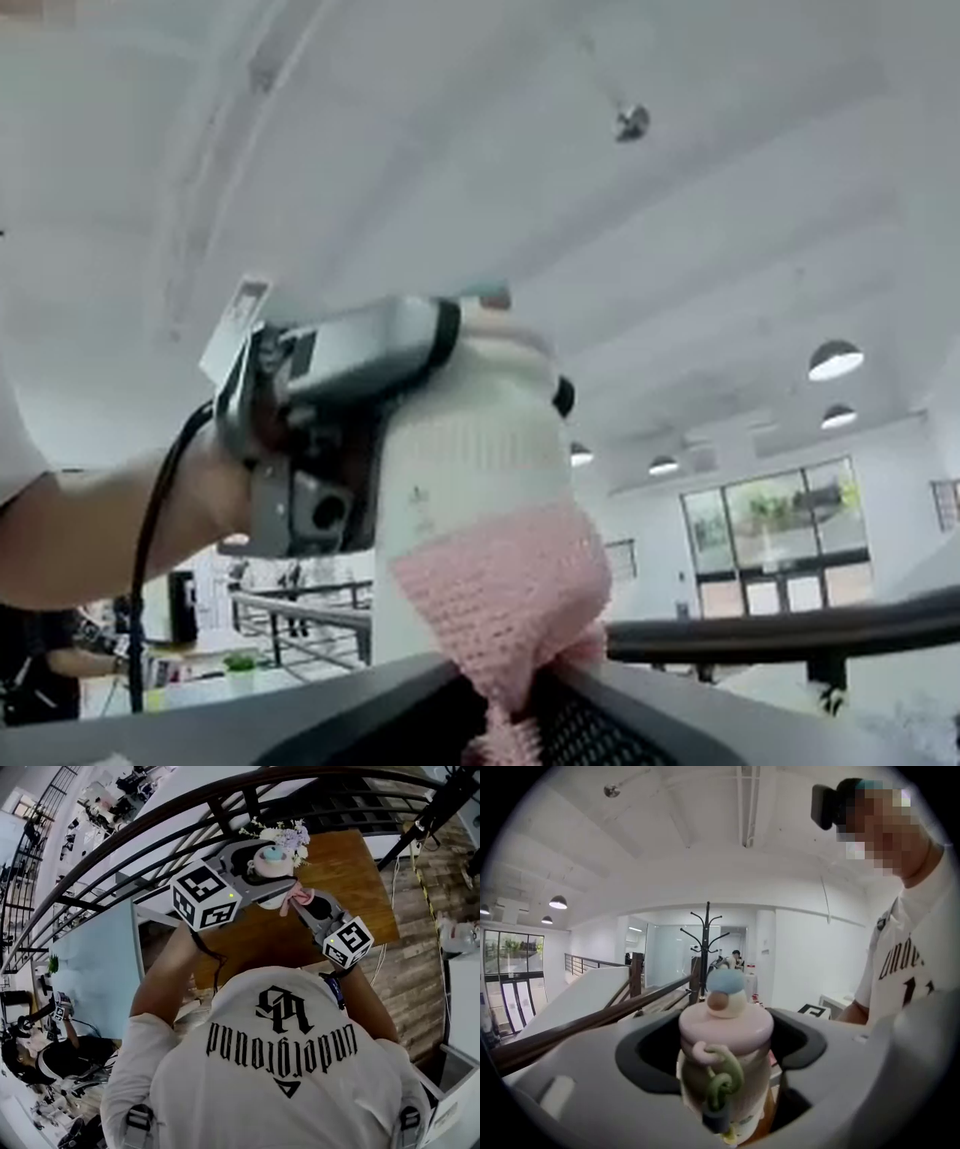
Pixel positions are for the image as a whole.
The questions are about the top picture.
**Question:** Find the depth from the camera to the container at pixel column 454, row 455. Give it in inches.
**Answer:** 4.9 inches

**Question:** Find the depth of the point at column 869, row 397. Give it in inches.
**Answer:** 185.1 inches

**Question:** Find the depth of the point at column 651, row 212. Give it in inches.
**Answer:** 125.8 inches

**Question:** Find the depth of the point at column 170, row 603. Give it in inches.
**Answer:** 85.3 inches

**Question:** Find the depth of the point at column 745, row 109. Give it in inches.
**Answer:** 89.7 inches

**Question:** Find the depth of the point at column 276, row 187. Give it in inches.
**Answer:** 103.7 inches

